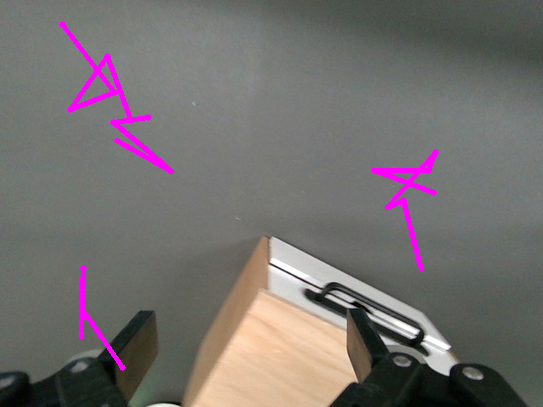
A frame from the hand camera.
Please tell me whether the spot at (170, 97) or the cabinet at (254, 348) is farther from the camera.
spot at (170, 97)
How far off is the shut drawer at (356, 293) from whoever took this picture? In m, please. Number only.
0.446
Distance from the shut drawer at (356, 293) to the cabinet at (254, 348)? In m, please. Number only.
0.155
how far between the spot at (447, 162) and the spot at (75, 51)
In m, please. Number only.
0.628
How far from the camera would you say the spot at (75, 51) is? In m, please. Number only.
0.503
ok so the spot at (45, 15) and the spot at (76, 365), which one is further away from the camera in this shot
spot at (45, 15)
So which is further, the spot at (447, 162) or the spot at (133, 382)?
spot at (447, 162)
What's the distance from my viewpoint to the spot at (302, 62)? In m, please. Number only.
0.516
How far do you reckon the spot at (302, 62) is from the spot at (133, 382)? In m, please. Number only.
0.499
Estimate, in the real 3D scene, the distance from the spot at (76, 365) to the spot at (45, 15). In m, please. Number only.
0.584
